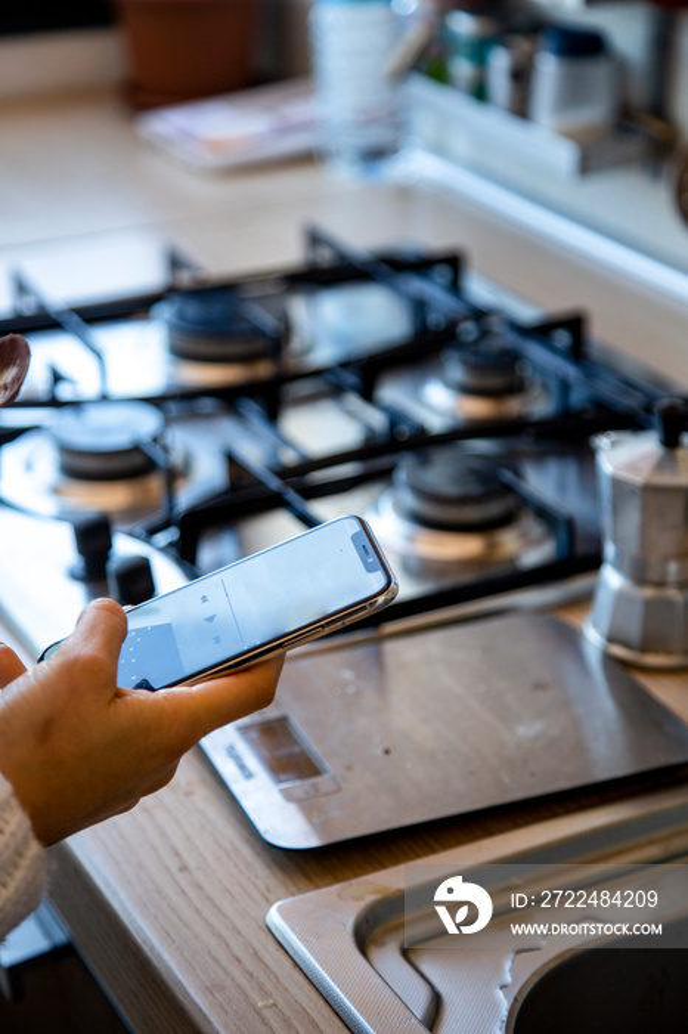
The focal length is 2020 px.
How wide do my fingers need to spread to hold the stove burner @ column 456, row 519? Use mm. Answer: 101
Determine the length of the smartphone. Use mm. Answer: 161
I need the length of the burner cap @ column 453, row 491. Use mm. Answer: 72
How far does the camera sit from the stove burner @ column 456, row 519? Use mm. Answer: 1119
